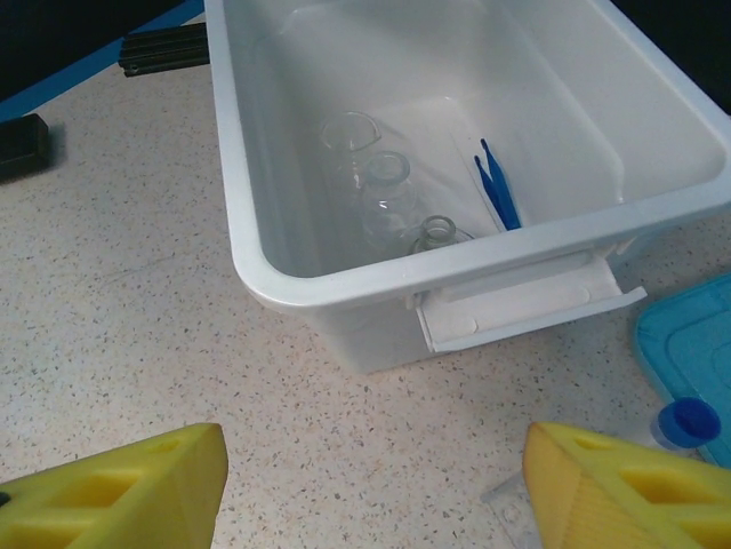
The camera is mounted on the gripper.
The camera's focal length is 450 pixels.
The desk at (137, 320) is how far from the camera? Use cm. 37.0 cm
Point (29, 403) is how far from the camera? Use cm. 33.9 cm
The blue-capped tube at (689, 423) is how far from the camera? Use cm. 14.9 cm
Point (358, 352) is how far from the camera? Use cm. 27.6 cm
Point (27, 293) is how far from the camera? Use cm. 39.2 cm
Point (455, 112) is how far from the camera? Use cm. 46.5 cm
